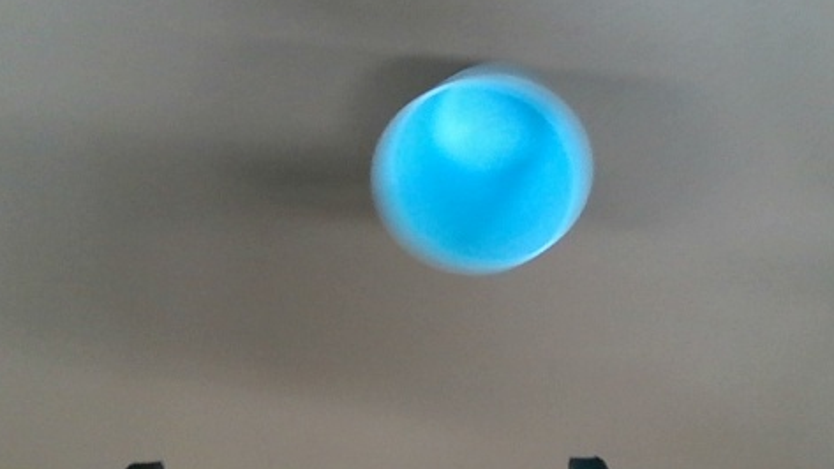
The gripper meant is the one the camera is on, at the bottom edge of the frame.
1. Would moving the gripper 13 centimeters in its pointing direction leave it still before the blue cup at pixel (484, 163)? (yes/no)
yes
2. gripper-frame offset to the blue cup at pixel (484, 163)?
right 0.046 meters, up 0.067 meters and forward 0.175 meters
